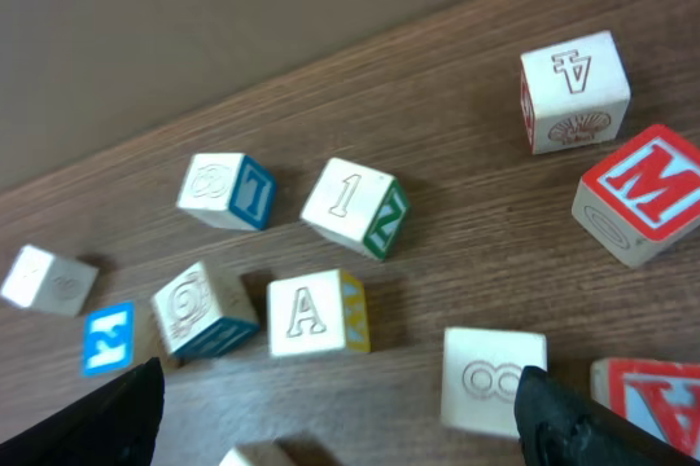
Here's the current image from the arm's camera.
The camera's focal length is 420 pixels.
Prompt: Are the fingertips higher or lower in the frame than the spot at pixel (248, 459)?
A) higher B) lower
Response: A)

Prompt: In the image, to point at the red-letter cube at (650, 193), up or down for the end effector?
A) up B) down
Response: A)

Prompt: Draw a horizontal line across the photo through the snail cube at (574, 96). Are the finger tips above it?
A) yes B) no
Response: B)

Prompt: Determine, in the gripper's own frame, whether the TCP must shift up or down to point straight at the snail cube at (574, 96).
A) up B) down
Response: A)

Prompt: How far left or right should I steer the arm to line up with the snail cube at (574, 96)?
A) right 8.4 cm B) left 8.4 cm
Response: A)

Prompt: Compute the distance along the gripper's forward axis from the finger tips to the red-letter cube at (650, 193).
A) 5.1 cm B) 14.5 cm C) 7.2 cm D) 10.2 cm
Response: A)

